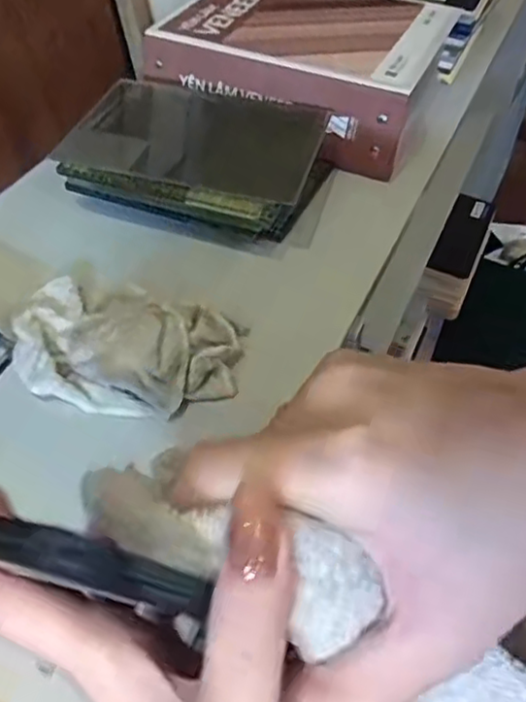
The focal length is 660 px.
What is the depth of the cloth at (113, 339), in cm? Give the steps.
Opposite edges: (8, 333), (236, 375)
Actual size ≈ 13.5 cm
Apparent size = √((236 - 8)² + (375 - 333)²) = 232 px
Distance = focal length × actual size / apparent size = 660 × 13.5 / 232 = 38.4 cm
